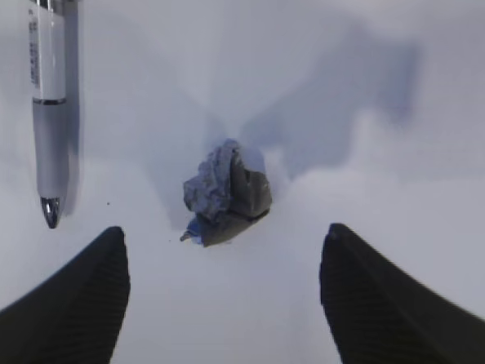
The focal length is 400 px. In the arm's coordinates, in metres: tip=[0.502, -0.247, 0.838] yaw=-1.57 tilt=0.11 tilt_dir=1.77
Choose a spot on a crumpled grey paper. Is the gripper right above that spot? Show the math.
Crumpled grey paper: at (225, 192)
Going straight down, the gripper lands at: (226, 198)
Gap right in the picture ≈ 0.000 m
Gap up in the picture ≈ 0.000 m
Picture right, in the arm's axes = (cos(yaw), sin(yaw)) = (cos(-1.57), sin(-1.57)) = (0.001, -1.000)
Picture up, in the arm's axes = (-sin(yaw), cos(yaw)) = (1.000, 0.001)
Move = gap right · picture right + gap up · picture up = 0.000 · (0.001, -1.000) + 0.000 · (1.000, 0.001) = (0.000, 0.000) m
Target = tip + move = (0.502, -0.247) + (0.000, 0.000) = (0.502, -0.247) m
Distance to move = √(0.000² + 0.000²) = 0.000 m
Lined up (within 0.02 m)? 0.000 < 0.02, so yes
